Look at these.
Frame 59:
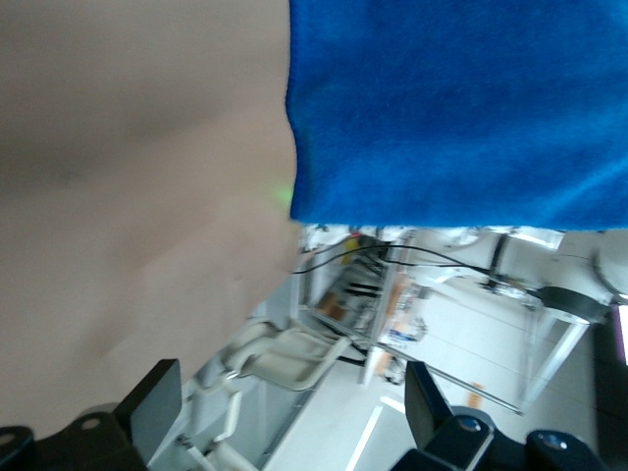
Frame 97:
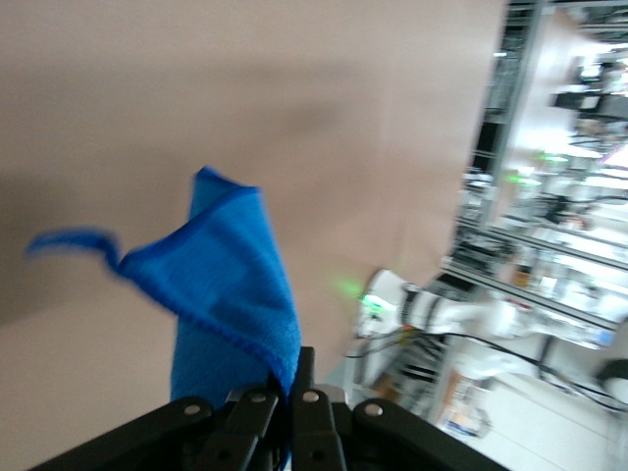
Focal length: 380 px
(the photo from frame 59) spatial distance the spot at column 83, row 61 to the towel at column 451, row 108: 39.9 cm
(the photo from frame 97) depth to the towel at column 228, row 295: 19.0 cm
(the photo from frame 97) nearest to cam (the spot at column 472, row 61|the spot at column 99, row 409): the spot at column 99, row 409
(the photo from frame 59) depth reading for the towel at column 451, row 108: 18.5 cm
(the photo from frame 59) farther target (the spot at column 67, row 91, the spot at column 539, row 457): the spot at column 67, row 91
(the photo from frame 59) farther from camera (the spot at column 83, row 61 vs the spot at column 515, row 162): the spot at column 83, row 61
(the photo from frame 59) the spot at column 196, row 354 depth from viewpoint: 77.7 cm
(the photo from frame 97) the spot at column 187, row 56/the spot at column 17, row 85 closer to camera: the spot at column 17, row 85
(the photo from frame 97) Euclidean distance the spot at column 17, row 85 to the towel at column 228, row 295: 34.9 cm
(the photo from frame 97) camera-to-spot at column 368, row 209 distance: 99.6 cm
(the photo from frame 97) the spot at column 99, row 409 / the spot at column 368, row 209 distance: 71.5 cm
